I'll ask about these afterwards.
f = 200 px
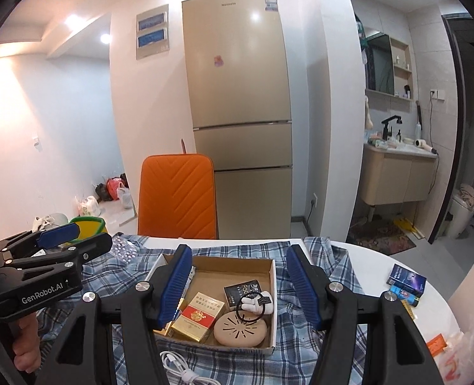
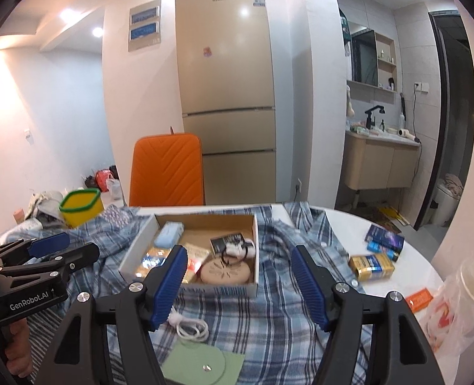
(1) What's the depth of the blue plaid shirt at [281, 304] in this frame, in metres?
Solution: About 0.255 meters.
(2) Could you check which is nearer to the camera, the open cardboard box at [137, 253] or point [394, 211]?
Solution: The open cardboard box at [137, 253].
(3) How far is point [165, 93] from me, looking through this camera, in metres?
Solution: About 1.385 meters.
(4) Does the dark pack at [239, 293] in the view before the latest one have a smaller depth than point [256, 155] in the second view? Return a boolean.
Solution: True
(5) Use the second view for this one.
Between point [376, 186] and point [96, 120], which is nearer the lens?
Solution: Point [376, 186].
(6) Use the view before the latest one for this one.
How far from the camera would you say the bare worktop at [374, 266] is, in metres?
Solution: About 0.341 meters.
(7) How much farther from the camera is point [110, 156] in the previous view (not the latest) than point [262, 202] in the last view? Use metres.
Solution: 1.585 meters.
